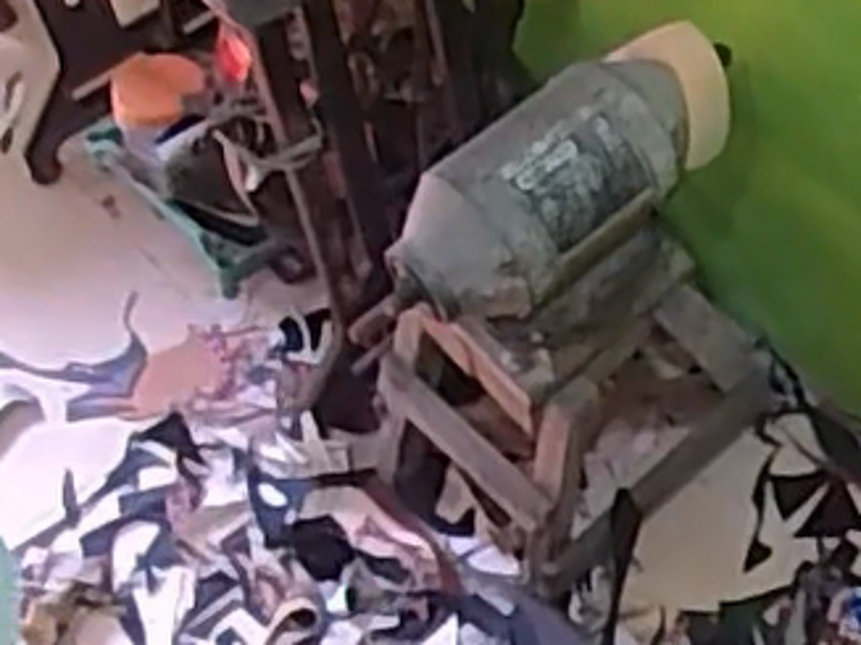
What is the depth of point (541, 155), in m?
1.108
